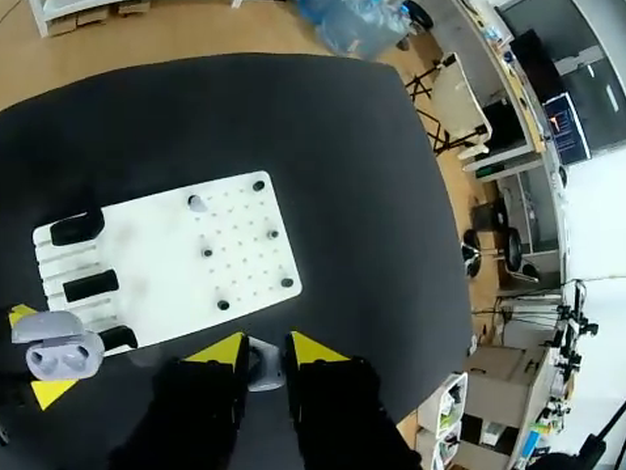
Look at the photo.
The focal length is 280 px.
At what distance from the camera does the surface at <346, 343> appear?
0.367 metres
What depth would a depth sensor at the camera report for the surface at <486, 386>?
1.263 metres
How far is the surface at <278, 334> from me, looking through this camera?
0.321 metres
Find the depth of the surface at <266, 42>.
1.272 metres
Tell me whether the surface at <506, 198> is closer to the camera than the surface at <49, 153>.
No
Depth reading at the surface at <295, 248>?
0.345 metres
